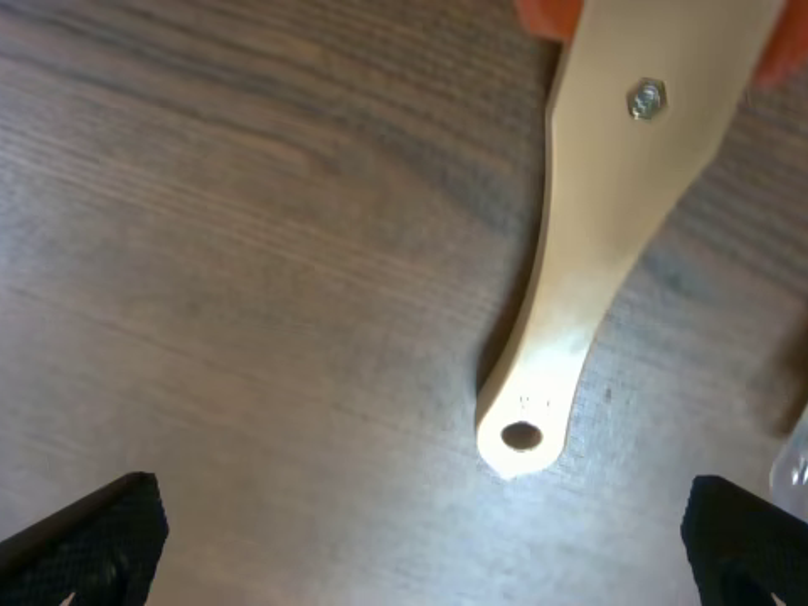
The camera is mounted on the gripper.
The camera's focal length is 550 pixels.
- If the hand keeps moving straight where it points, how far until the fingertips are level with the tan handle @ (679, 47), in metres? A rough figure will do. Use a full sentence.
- To be level with the tan handle @ (679, 47), the gripper must still advance 0.04 metres.
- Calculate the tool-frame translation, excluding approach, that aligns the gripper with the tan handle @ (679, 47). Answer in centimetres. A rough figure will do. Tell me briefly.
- Move 5 centimetres to the right and 7 centimetres up.
